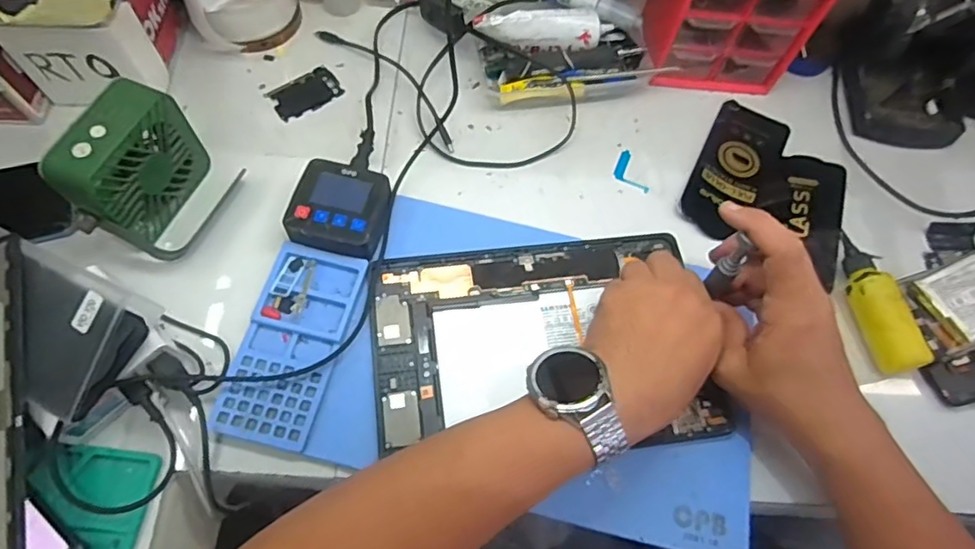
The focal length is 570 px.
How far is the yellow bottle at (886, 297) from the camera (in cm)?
45.6
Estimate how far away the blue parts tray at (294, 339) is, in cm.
41.8
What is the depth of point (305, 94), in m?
0.532
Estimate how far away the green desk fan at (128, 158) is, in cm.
43.0
